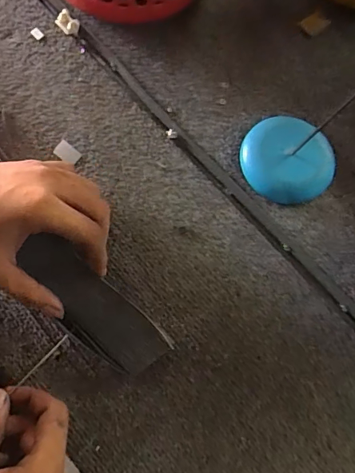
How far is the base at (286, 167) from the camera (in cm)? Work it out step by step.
Edge pixels: (238, 158), (335, 158)
True size ≈ 9.0 cm
Apparent size = 335 - 238 = 97 px
Focal length ≈ 450 px
Distance = focal length × true size / apparent size = 450 × 9.0 / 97 = 41.8 cm
